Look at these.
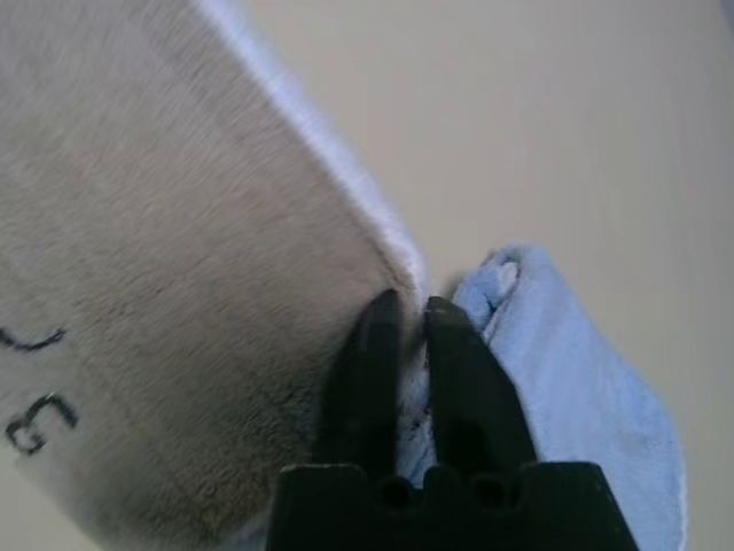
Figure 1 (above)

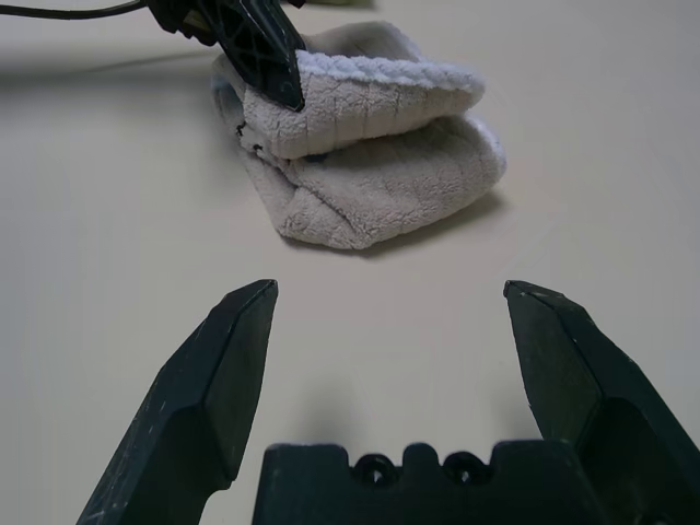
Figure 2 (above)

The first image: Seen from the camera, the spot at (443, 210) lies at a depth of 21.4 cm.
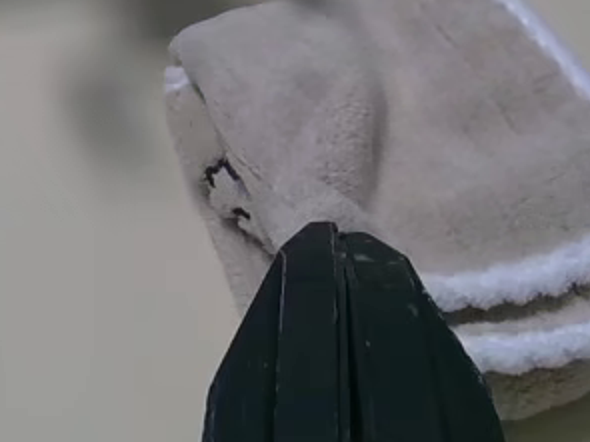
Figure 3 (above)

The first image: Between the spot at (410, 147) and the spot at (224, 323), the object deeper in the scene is the spot at (410, 147).
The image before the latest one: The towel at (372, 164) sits 21.8 cm from the camera.
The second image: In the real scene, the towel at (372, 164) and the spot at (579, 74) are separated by 26.0 cm, point to point.
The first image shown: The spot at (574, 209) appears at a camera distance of 29.6 cm.
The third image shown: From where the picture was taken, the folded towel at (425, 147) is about 23.6 cm away.
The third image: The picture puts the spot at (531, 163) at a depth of 23.0 cm.
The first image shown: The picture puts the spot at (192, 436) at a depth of 11.8 cm.
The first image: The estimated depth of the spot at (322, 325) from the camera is 13.3 cm.
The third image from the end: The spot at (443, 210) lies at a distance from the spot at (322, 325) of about 10.6 cm.
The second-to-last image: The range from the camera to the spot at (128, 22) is 34.0 cm.
